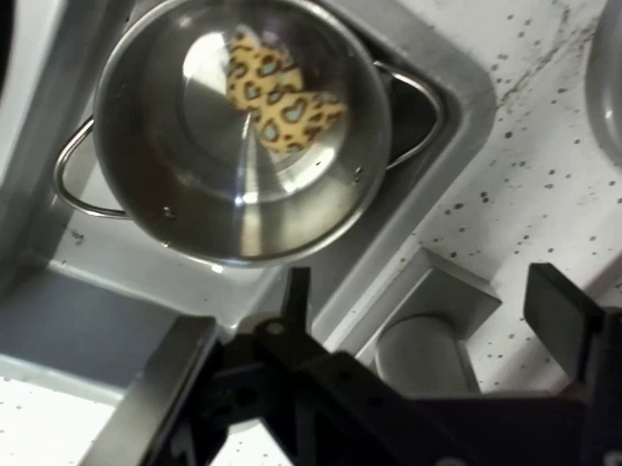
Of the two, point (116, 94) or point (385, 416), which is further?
point (116, 94)

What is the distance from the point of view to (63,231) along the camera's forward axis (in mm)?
289

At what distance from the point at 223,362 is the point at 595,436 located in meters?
0.076

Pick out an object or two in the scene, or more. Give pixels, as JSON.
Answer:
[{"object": "pot", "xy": [181, 180]}]

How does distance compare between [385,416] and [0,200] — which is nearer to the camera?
[385,416]

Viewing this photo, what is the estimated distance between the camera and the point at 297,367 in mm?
97

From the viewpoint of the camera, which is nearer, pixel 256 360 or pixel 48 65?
pixel 256 360

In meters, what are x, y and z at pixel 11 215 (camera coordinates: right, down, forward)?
(-0.144, -0.009, 0.241)

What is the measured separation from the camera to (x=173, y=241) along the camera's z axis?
0.779 ft

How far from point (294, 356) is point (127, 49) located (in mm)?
148

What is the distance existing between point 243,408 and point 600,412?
0.235 ft

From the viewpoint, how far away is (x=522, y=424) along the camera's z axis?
8.4 cm

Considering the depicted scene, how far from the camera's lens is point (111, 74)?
19.5 centimetres

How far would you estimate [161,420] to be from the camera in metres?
0.084

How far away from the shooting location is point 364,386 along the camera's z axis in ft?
0.281

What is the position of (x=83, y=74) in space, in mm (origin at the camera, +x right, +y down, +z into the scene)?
(-100, -70, 219)

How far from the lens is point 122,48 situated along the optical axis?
188 mm
